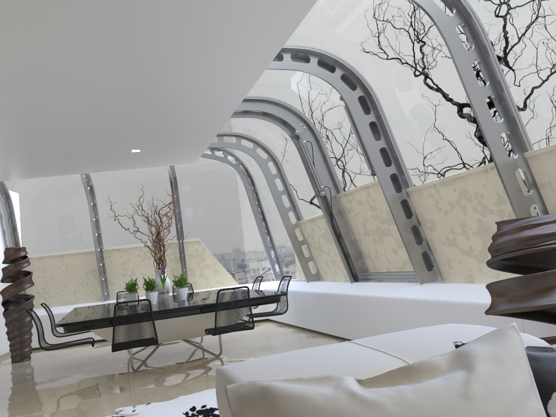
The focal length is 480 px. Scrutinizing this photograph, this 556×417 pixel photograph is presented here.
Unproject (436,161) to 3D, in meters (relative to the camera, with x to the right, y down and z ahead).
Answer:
(1.52, -0.45, 4.61)

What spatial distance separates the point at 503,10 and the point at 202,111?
125 inches

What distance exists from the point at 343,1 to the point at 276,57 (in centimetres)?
104

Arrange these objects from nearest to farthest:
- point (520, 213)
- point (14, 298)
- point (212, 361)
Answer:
1. point (520, 213)
2. point (212, 361)
3. point (14, 298)

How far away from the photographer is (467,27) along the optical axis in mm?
3675

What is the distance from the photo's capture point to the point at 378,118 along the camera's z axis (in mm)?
5123

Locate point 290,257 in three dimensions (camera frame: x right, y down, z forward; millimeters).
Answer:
(231, 918, 9092)

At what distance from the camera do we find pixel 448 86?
4148 mm

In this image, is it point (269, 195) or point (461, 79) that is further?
point (269, 195)

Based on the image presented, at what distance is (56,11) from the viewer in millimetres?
3130

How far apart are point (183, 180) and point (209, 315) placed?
420 centimetres

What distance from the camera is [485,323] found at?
12.6ft

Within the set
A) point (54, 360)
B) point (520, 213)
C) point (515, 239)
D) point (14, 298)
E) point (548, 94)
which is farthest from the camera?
point (14, 298)

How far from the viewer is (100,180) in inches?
355

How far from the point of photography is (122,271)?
30.8ft

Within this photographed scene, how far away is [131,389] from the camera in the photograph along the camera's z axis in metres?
4.93

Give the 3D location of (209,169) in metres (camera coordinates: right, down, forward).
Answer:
(-1.31, -0.75, 9.21)

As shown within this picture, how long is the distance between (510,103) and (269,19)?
1912mm

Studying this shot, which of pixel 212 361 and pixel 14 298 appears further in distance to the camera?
pixel 14 298

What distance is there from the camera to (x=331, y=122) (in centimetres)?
604

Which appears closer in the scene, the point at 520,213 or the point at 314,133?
the point at 520,213

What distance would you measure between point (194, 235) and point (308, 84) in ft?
15.6

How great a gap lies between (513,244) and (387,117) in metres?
2.63
